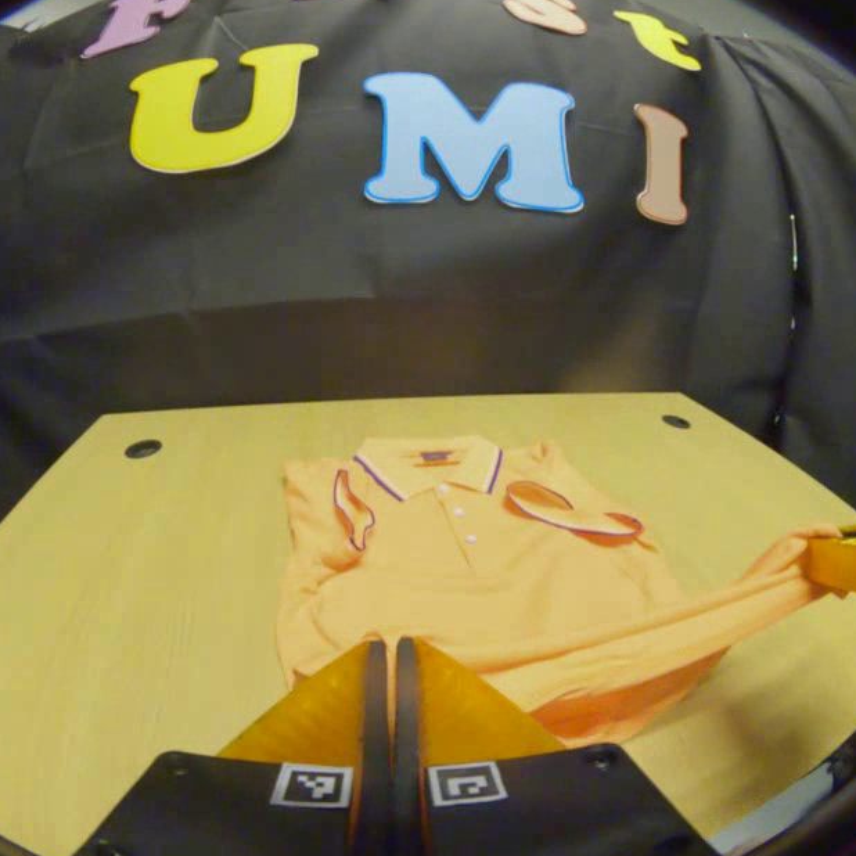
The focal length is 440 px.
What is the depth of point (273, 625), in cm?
32.7
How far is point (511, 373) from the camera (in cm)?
79.5
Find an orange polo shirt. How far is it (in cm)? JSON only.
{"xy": [464, 550], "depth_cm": 40.5}
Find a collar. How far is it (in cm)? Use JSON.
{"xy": [409, 464], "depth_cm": 54.6}
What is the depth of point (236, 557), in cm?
40.4
